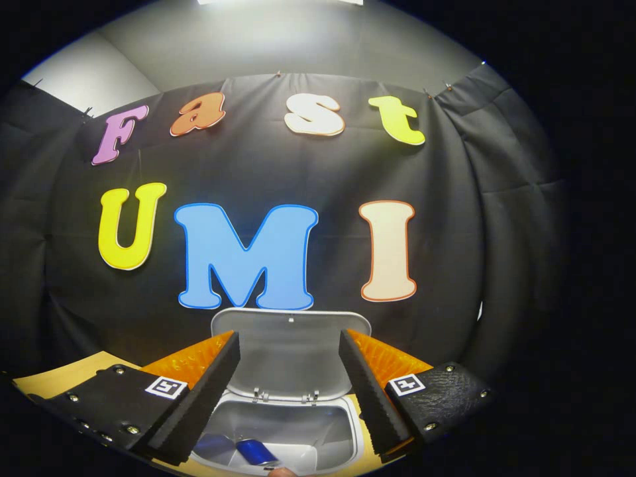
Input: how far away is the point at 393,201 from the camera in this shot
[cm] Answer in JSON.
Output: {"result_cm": 52.9}
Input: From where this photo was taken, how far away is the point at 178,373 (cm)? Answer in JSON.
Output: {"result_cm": 6.6}
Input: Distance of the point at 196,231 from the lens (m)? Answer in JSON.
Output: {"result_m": 0.447}
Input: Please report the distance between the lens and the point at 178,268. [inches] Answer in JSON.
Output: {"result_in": 17.0}
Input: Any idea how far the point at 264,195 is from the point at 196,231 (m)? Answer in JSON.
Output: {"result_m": 0.193}
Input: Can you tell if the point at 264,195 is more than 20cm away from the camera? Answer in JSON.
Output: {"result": true}
